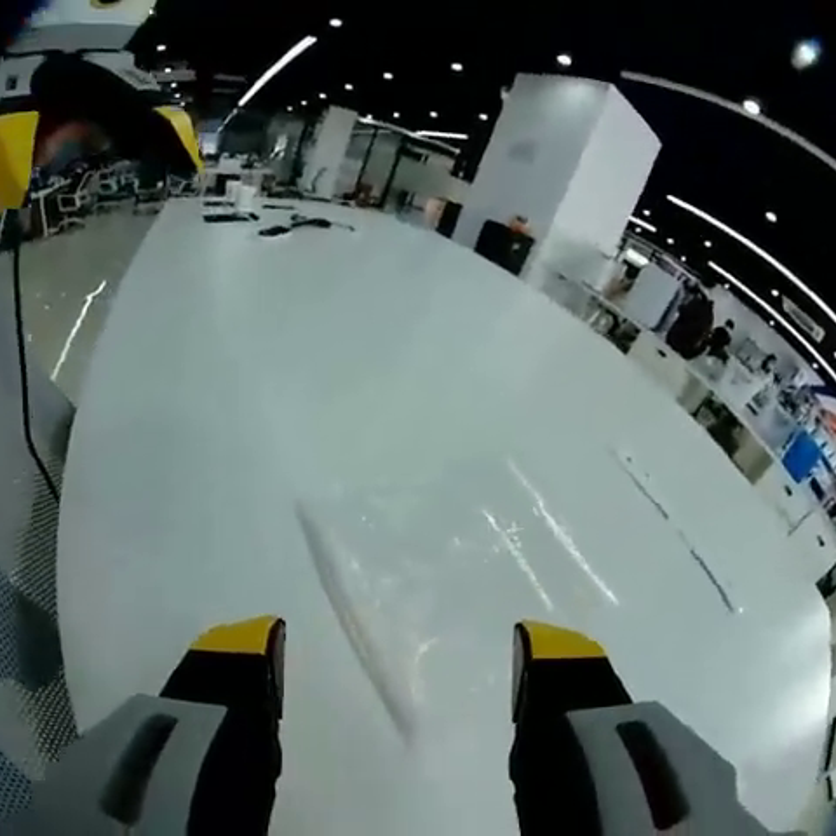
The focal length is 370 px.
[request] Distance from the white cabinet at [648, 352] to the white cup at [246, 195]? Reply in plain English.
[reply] 2328 millimetres
